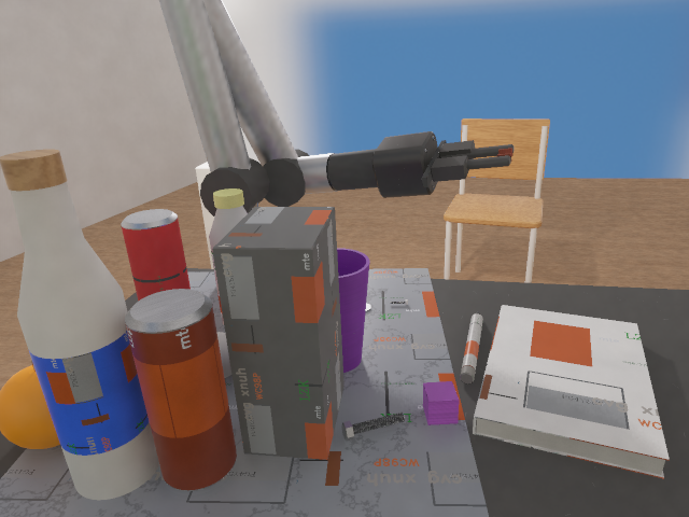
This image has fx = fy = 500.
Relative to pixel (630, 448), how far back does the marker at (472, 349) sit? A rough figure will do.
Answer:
0.13 metres
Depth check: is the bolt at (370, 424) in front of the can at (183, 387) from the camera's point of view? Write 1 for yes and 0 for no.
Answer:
0
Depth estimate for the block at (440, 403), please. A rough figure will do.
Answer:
0.39 metres
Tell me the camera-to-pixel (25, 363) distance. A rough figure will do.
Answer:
2.19 metres
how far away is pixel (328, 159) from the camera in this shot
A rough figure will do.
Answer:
0.62 metres
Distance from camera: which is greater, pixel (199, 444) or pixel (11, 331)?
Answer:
pixel (11, 331)
